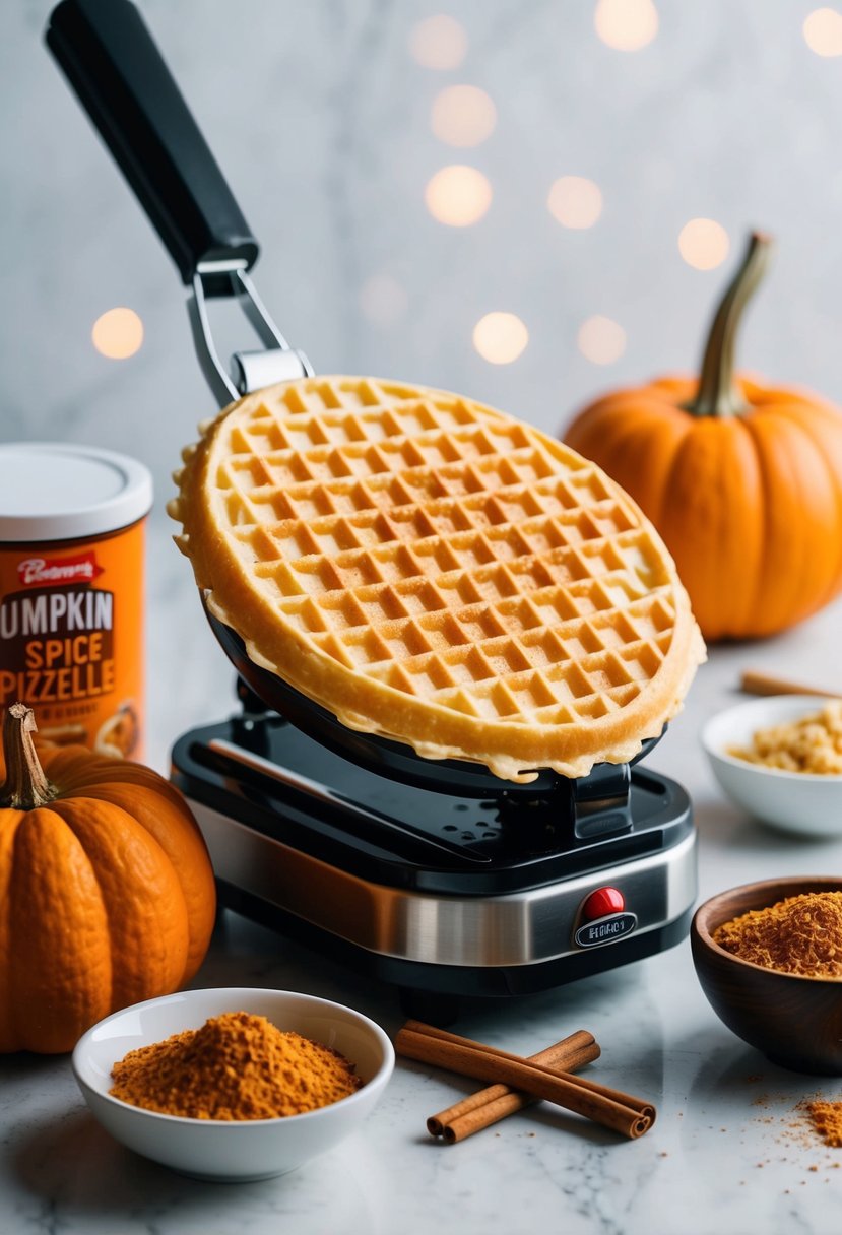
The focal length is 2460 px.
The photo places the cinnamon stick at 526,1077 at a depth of 81.7 cm.
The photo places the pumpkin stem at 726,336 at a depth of 130.5 cm.
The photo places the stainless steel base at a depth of 83.7 cm.
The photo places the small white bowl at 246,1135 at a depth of 74.2 cm.
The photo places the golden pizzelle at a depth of 90.0 cm.
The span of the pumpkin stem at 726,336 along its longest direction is 10.1 cm.
